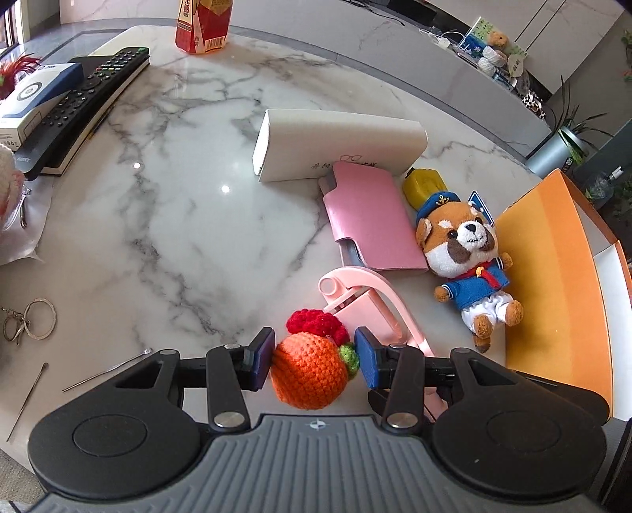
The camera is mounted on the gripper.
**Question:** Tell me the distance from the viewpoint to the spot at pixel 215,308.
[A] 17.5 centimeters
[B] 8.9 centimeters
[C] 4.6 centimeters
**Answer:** A

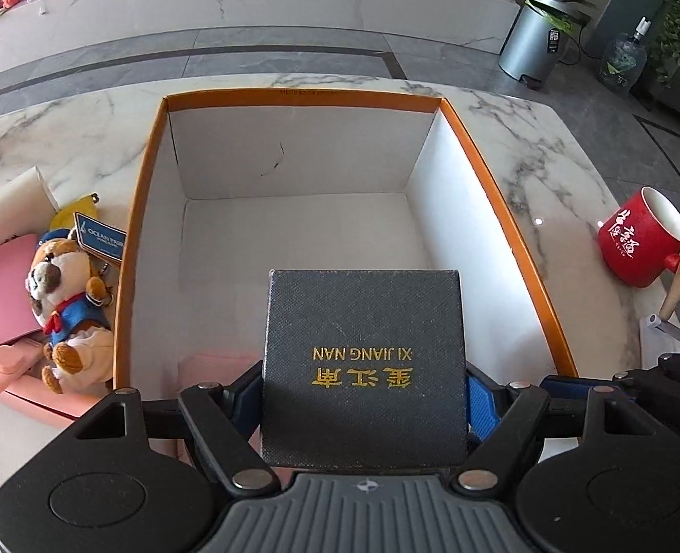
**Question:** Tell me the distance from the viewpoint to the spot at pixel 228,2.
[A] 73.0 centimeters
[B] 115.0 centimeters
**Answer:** B

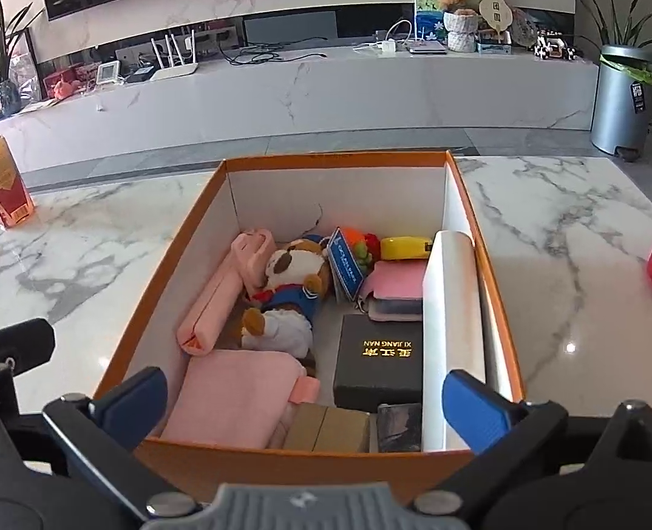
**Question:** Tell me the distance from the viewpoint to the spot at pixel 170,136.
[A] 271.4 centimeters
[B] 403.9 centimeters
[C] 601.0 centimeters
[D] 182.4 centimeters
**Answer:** D

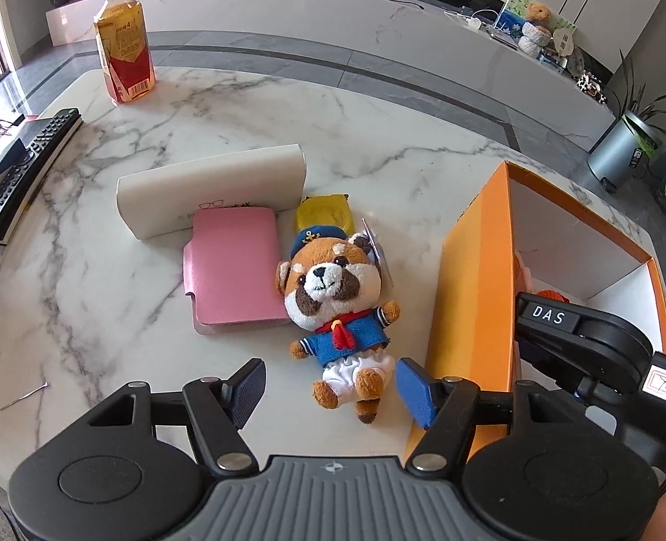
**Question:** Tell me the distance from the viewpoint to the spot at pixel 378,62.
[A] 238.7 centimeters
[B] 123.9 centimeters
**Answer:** B

